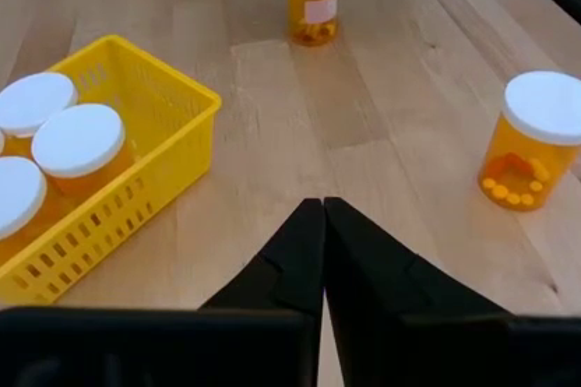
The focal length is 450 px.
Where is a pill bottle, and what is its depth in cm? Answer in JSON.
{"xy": [552, 119], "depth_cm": 20.4}
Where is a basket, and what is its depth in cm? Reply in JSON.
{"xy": [165, 105], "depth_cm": 29.1}
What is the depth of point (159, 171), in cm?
23.5
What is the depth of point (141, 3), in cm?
43.9
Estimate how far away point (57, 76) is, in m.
0.252
